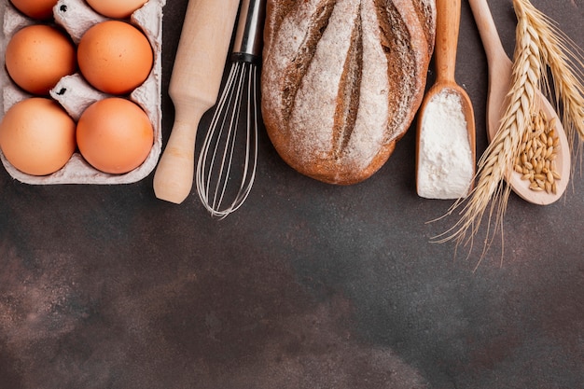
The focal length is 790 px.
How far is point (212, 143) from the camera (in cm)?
51.0
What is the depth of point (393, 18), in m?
0.47
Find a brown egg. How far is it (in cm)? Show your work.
Pixel: (115, 135)
Opposite edges: (82, 114), (146, 157)
Size in the image = sqrt((146 - 82)^2 + (157 - 114)^2) = 77 px
Real size ≈ 4.3 cm
Depth = focal length * real size / size in the image = 790 * 4.3 / 77 = 44.1 cm
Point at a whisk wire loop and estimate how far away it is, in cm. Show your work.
Pixel: (227, 144)
Opposite edges: (215, 216), (245, 62)
Size in the image = sqrt((245 - 215)^2 + (216 - 62)^2) = 157 px
Real size ≈ 10.2 cm
Depth = focal length * real size / size in the image = 790 * 10.2 / 157 = 51.3 cm
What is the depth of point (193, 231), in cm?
50.9
